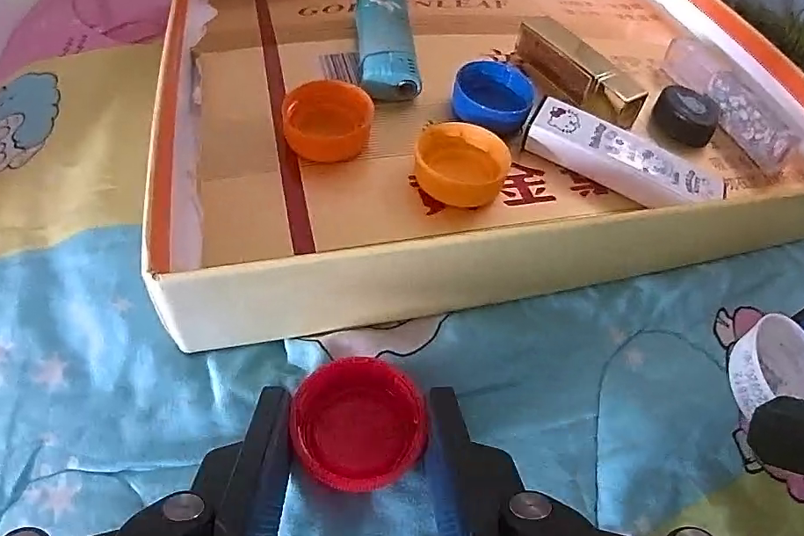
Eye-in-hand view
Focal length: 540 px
how wide the blue cap at (491,95) is (centimetres)? Use a full sentence.
Answer: The estimated width of the blue cap at (491,95) is 3.0 cm.
At what distance from the camera does the red cap at (359,416) appear (centimetres)? Use a full sentence.
Answer: By my estimate, the red cap at (359,416) is 12.3 cm from the camera.
